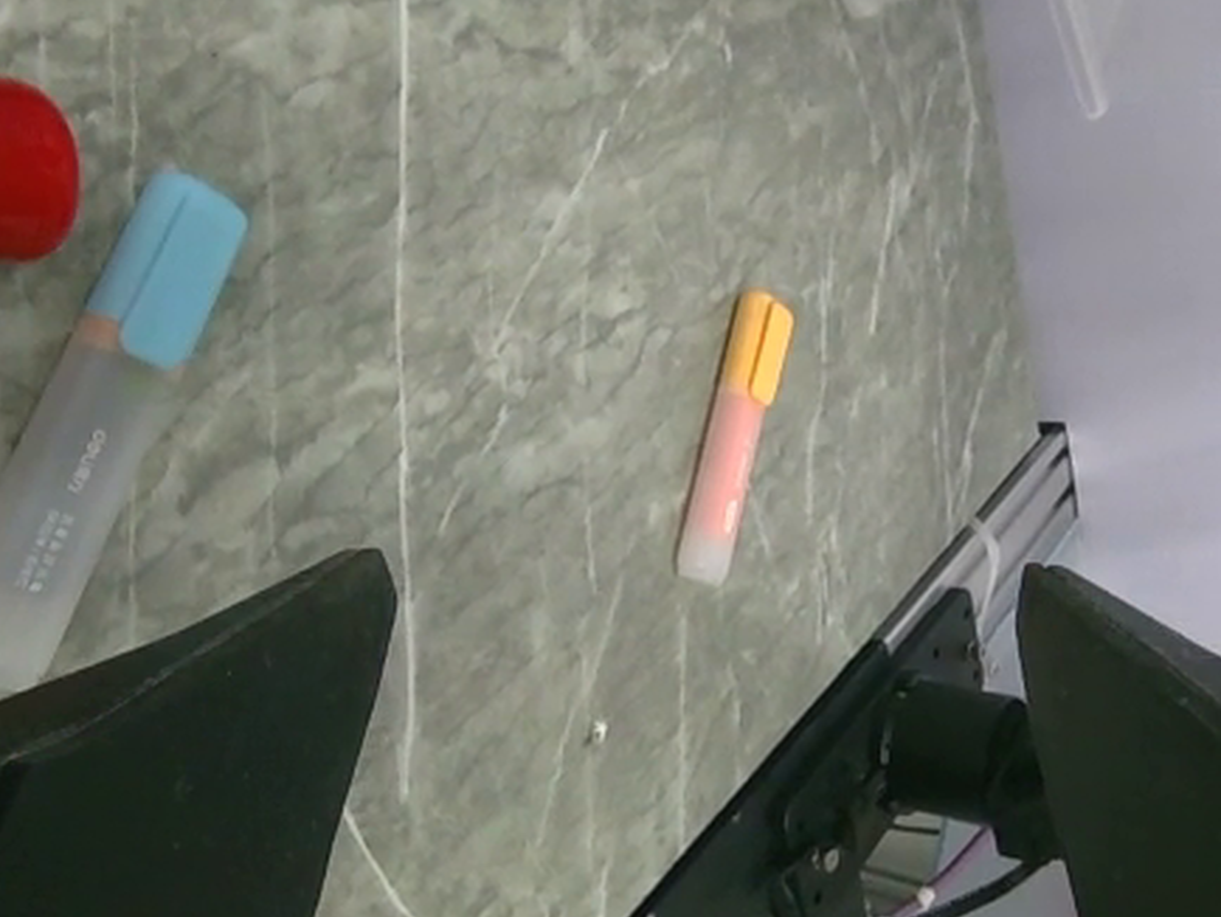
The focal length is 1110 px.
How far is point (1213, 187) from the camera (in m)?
0.635
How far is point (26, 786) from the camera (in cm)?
7.5
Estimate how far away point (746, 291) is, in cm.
44.9
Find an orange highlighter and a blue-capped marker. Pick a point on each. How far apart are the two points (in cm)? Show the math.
Orange highlighter: pixel (763, 319), depth ≈ 43.6 cm
Blue-capped marker: pixel (12, 592), depth ≈ 22.3 cm
Difference across the image ≈ 17.7 cm
Depth difference = 43.6 − 22.3 = 21.3 cm
Distance = √(difference across the image² + depth difference²) = √(17.7² + 21.3²) = 27.7 cm
